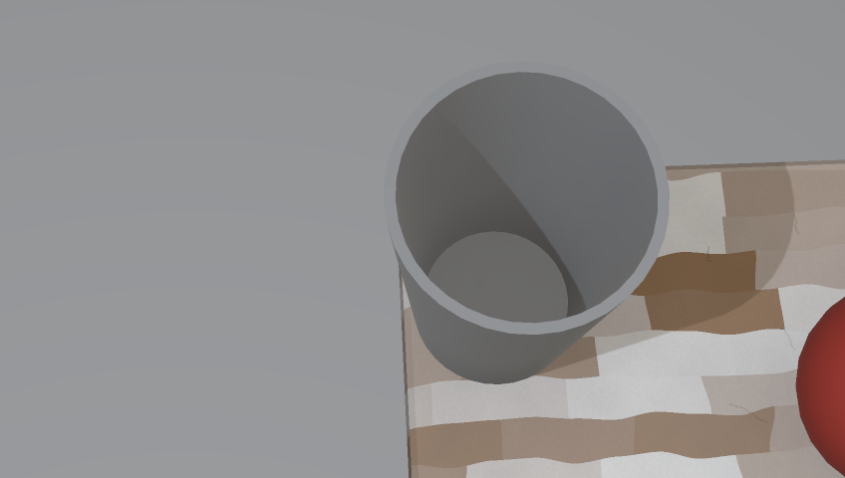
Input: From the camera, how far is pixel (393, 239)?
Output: Around 0.472 meters.
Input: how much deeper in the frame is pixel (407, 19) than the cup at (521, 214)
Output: Around 1.018 meters.
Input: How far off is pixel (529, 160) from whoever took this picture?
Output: Around 0.536 meters.
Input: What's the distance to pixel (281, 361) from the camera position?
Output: Around 1.506 meters.
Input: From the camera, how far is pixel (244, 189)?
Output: Around 1.544 meters.
